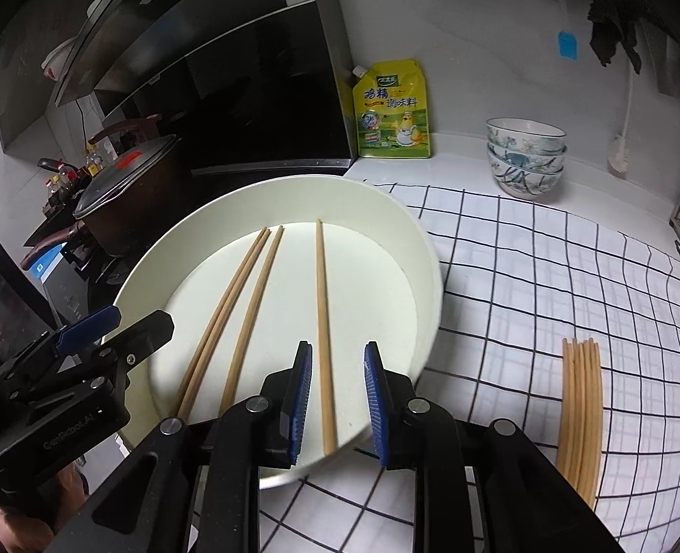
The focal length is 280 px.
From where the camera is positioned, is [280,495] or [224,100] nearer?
[280,495]

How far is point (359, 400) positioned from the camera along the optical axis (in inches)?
7.01

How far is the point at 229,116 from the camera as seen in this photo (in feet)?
1.540

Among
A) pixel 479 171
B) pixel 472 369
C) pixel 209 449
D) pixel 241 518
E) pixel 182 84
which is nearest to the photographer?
pixel 241 518

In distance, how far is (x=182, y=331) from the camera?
24.6cm

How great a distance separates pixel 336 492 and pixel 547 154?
0.404 m

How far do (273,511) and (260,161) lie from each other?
22.71 inches

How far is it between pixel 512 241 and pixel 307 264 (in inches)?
8.94

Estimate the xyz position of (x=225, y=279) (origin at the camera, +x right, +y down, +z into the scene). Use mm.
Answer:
(-122, 3, 284)

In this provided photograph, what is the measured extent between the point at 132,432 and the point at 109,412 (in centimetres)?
10.6

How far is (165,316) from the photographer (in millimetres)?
131

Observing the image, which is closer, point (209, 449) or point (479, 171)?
point (209, 449)

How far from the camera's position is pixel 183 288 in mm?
286

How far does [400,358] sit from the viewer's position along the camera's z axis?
7.57 inches

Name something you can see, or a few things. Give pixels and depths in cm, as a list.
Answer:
- black-and-white grid cloth (542,268): 24.4 cm

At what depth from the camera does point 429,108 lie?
39.8cm

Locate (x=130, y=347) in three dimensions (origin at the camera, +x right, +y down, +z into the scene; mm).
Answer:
(-100, 33, 104)

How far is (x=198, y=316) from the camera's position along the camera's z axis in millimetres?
255
